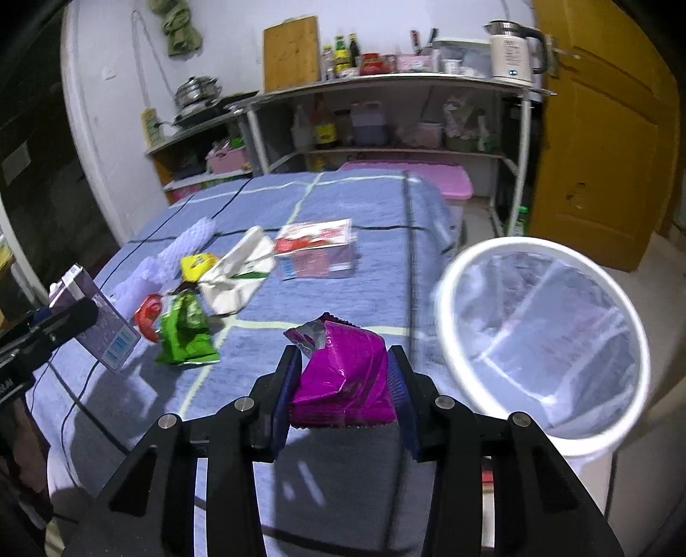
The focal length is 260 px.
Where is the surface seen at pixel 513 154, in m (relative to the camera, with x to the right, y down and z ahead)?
(0.714, -0.554, 0.820)

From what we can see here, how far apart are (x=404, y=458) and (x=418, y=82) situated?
0.975m

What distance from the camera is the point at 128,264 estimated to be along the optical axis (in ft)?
1.171

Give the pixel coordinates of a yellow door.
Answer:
(600, 129)

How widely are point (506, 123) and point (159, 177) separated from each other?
1.781 metres

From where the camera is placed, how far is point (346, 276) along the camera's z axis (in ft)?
0.805

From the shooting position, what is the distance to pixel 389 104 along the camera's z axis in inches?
39.89

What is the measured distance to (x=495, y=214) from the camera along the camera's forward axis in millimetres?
1117

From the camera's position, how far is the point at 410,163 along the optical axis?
1.036 meters

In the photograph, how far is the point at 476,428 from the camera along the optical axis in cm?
6.1

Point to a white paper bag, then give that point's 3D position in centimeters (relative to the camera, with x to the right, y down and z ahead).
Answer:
(240, 274), at (-9.9, -1.3, 24.7)

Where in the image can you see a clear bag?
[553,317]

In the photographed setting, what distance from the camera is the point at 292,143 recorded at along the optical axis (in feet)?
3.807

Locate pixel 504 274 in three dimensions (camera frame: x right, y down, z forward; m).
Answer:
(0.195, -0.016, 0.273)

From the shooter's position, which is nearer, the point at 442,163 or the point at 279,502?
the point at 279,502

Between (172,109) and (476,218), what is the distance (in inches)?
73.30

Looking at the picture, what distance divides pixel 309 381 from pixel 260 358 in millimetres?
109

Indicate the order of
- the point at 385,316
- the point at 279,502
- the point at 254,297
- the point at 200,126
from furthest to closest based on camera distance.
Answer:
the point at 200,126
the point at 254,297
the point at 385,316
the point at 279,502

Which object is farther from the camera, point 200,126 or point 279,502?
point 200,126

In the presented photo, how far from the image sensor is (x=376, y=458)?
5.04 inches

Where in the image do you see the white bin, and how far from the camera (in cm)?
(446,309), 20.0 cm

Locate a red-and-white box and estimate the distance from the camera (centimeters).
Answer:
(317, 253), 23.1 centimeters

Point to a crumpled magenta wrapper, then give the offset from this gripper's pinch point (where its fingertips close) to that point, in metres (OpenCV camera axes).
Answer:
(343, 377), offset (0.000, -0.003, -0.034)
